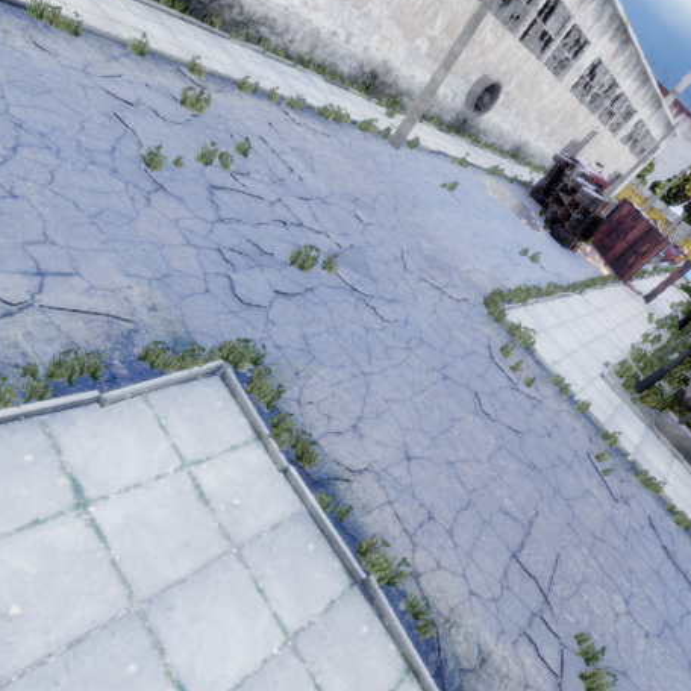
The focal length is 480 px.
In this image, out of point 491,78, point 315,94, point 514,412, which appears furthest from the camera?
point 491,78

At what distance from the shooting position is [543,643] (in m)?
5.99

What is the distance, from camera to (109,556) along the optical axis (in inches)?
166

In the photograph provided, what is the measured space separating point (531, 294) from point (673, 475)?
652 cm

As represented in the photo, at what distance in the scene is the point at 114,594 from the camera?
4.03m

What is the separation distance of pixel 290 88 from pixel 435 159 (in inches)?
301

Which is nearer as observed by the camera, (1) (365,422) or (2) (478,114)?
(1) (365,422)

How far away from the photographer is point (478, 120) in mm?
29352

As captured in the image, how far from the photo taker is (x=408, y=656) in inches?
192

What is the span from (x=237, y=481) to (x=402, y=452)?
270cm

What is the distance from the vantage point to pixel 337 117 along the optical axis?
16.4 metres

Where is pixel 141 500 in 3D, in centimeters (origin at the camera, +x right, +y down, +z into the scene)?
(-192, 148, 468)

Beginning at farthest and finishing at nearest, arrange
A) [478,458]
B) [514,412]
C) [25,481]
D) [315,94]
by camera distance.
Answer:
[315,94] > [514,412] > [478,458] > [25,481]

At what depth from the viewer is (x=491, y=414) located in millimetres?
9228

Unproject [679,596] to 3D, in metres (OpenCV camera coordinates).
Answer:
(6.28, 4.71, 8.51)

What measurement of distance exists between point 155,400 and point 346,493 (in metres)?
2.51

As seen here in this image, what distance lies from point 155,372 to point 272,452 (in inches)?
64.7

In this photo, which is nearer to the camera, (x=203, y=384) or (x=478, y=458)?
(x=203, y=384)

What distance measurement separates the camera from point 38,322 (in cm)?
544

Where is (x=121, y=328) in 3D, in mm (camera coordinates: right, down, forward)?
(-2635, -192, 5969)

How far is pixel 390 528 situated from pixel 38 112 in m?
8.17

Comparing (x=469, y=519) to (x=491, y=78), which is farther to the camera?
(x=491, y=78)

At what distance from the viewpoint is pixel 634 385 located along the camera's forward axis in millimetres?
14591
